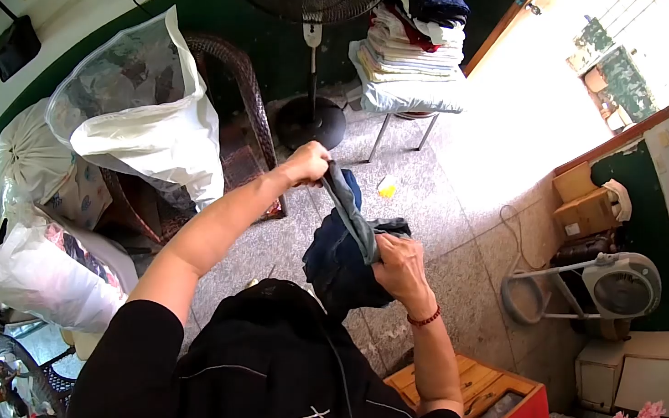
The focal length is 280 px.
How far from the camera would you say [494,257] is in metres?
1.499

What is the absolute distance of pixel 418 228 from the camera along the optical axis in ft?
4.722

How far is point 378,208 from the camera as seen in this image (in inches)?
57.36

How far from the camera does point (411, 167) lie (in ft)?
5.133

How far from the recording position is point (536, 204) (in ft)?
5.373

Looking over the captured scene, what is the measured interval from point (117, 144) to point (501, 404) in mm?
1205

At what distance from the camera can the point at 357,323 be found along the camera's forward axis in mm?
1311

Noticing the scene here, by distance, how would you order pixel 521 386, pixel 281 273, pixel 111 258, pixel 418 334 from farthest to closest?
pixel 281 273 > pixel 111 258 > pixel 521 386 > pixel 418 334

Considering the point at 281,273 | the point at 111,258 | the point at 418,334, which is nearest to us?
the point at 418,334

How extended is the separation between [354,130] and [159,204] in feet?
3.663

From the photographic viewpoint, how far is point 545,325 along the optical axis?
1304 mm

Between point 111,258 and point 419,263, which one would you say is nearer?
point 419,263

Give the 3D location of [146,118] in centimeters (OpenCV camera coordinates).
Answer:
(-39.6, -20.6, 48.2)

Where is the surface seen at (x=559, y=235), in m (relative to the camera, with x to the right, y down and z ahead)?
(1.677, 0.141, 1.593)

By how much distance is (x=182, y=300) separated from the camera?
0.859ft

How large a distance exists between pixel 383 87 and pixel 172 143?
72.4 centimetres

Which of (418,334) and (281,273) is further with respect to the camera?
(281,273)

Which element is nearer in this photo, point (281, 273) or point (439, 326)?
point (439, 326)

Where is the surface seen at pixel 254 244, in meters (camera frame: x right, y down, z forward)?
(-0.393, 0.171, 1.331)

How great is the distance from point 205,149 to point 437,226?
1230 millimetres

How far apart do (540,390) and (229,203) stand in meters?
0.869

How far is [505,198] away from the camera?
1.632 meters

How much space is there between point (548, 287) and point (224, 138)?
202.9 cm
